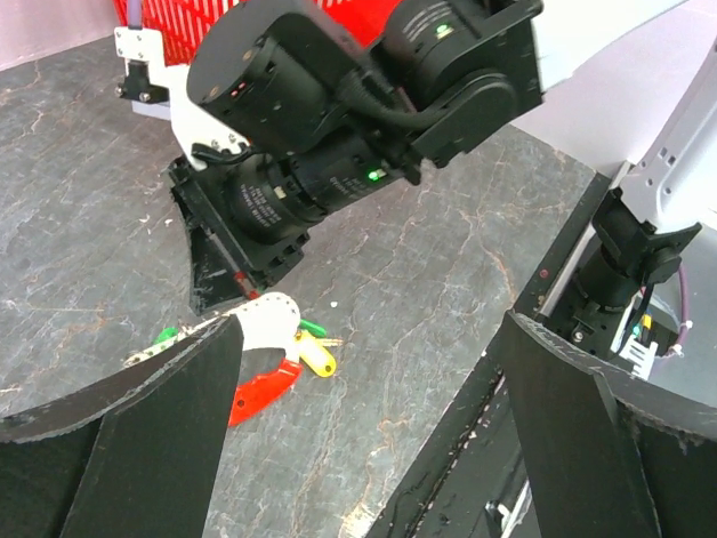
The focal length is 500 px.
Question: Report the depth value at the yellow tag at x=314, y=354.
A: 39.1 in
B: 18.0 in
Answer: B

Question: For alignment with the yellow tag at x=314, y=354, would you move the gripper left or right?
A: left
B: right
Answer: A

